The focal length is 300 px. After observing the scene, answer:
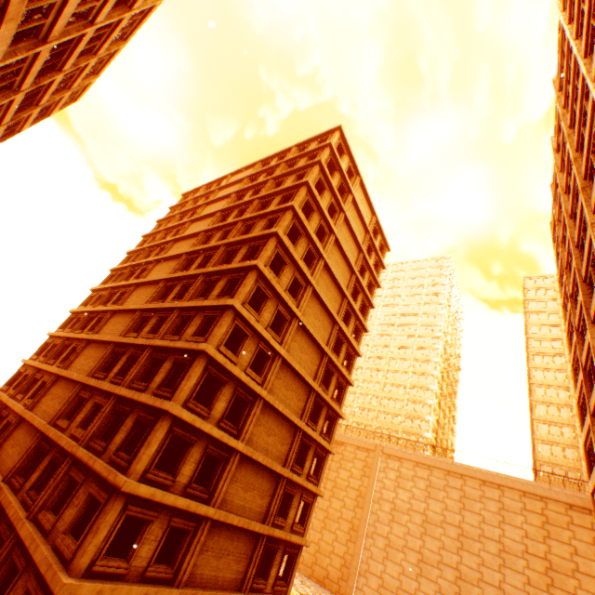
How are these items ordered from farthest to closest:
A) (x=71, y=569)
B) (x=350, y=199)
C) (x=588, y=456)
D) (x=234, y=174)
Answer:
(x=234, y=174), (x=350, y=199), (x=588, y=456), (x=71, y=569)

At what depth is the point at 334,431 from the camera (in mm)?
24750

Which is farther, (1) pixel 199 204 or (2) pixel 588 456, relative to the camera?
(1) pixel 199 204

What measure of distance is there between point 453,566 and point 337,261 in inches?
1464

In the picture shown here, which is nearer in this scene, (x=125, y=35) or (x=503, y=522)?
(x=125, y=35)

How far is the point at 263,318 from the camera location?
18.6 meters

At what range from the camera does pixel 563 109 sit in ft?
69.1

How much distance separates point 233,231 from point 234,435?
48.5 feet

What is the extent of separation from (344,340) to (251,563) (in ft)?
54.0

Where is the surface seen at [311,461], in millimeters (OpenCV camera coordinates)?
(1071, 12195, 22109)

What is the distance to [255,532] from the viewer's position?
17297 millimetres

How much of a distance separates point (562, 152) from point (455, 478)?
38255 mm

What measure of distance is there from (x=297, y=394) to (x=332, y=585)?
3431 cm

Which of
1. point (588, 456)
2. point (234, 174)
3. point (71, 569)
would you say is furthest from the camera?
point (234, 174)

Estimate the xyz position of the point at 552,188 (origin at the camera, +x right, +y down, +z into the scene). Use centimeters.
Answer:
(2552, -1092, 2975)

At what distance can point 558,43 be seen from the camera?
73.9 feet

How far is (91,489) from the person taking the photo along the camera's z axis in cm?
1254

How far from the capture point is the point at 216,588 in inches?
586

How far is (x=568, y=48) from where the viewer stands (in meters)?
18.8

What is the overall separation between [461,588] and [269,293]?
39786mm

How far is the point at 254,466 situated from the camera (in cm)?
1745

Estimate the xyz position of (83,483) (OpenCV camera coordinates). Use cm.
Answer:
(-949, 825, 1317)

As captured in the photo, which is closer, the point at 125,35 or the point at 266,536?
the point at 266,536
